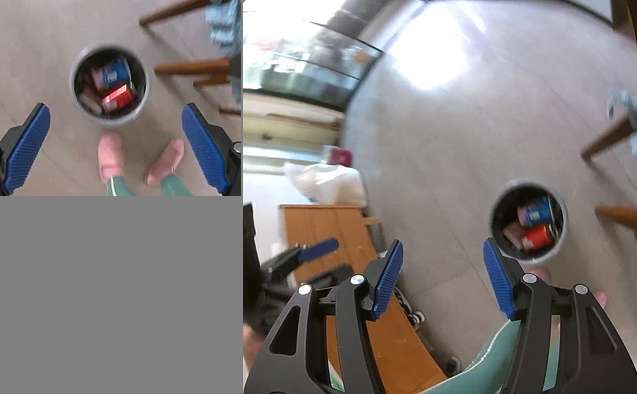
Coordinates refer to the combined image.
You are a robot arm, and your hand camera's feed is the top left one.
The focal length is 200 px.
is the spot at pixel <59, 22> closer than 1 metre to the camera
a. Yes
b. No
a. Yes
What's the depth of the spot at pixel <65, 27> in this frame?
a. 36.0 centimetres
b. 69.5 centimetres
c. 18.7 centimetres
b. 69.5 centimetres
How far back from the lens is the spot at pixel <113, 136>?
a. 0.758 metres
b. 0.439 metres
a. 0.758 metres
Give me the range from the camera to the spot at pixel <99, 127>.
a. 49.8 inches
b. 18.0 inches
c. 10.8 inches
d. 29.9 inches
d. 29.9 inches
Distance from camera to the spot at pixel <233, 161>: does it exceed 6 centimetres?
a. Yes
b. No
a. Yes
